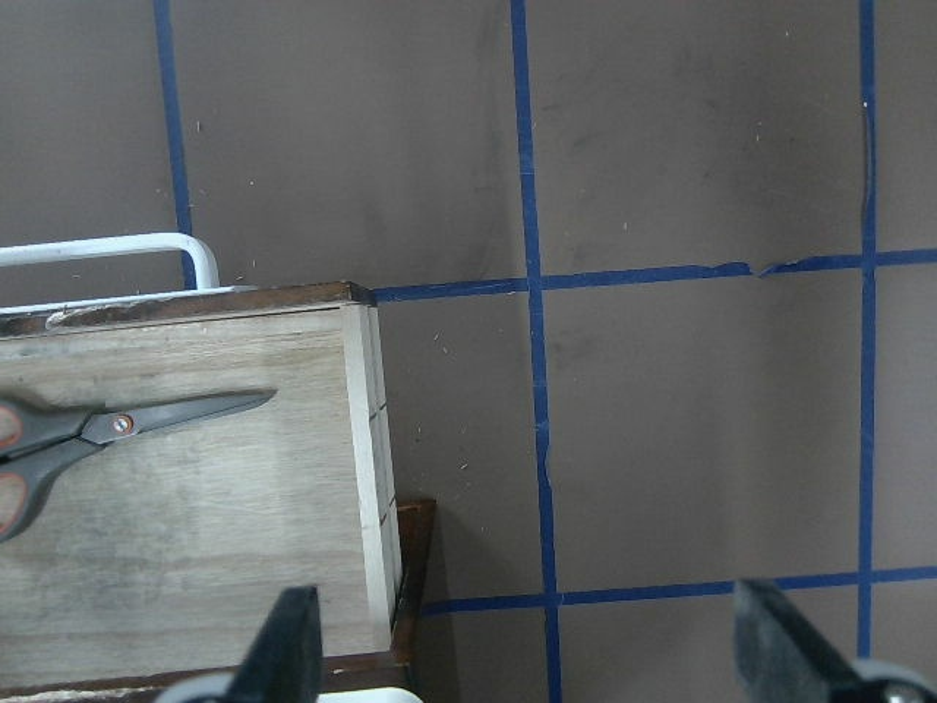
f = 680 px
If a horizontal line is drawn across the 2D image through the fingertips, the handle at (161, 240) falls above it.
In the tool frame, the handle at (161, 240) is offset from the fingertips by 16.6 cm to the left, 9.5 cm up and 18.4 cm forward.
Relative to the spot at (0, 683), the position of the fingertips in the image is higher.
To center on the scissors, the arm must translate left.
